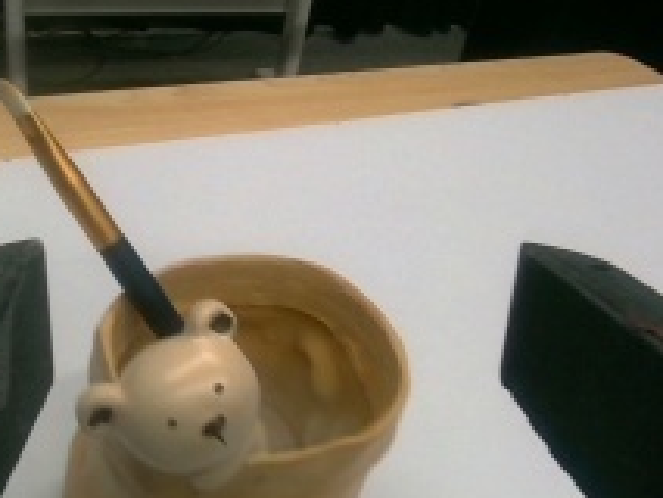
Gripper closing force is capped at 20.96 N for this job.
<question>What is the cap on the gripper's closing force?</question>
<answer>20.96 N</answer>
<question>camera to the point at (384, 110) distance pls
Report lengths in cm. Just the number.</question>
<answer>49.2</answer>
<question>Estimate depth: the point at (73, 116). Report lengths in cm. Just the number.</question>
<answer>39.3</answer>
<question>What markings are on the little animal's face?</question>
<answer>Dark dot eyes and a dark nose</answer>
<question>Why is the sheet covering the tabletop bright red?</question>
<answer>The sheet on the tabletop isn't red; it is white.</answer>
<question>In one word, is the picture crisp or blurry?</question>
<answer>Blurry</answer>
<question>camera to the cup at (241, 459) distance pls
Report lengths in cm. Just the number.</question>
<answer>13.4</answer>
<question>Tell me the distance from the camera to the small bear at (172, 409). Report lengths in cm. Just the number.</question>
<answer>11.7</answer>
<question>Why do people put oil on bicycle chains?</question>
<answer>Oil reduces friction and wear and helps keep the chain from rusting.</answer>
